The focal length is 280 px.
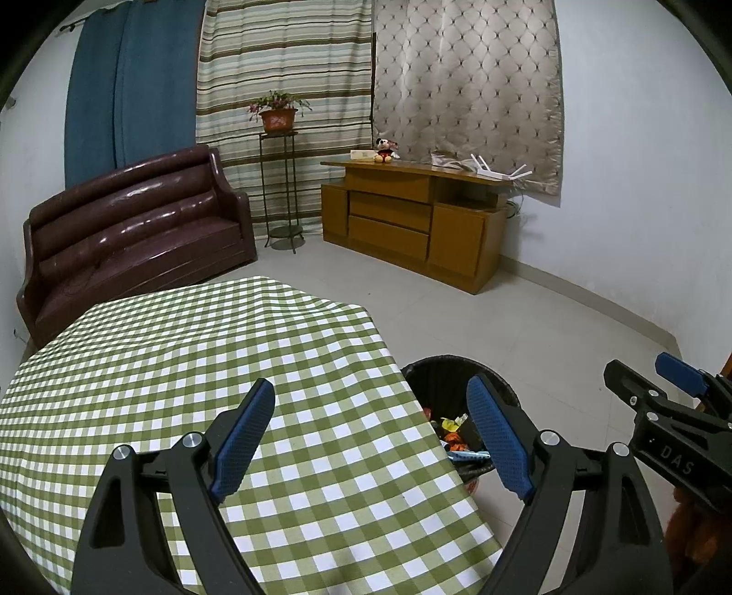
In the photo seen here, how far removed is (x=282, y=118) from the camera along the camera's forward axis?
5.067ft

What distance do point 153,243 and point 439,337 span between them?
1.843m

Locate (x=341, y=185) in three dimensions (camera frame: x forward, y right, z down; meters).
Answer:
(1.904, -0.204, -0.887)

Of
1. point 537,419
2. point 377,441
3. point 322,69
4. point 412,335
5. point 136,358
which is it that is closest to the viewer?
point 377,441

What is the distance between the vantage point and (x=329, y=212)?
2052 millimetres

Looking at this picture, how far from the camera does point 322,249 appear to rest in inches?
81.63

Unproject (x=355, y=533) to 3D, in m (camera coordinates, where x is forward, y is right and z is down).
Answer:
(0.148, -0.009, 0.158)

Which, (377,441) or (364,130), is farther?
(364,130)

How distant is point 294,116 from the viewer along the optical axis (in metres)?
1.663

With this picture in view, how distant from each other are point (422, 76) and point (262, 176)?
142.0 centimetres

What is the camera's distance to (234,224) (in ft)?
5.566

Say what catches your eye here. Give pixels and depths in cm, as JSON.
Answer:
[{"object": "checked tablecloth", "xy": [183, 366], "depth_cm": 28.8}]

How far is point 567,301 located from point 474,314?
0.764m

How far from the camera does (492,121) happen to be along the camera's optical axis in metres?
1.361

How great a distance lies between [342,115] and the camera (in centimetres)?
193.0

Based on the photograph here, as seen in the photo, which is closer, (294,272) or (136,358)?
(136,358)

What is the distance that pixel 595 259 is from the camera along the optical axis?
131.9 cm

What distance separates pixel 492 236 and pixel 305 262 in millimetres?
1215
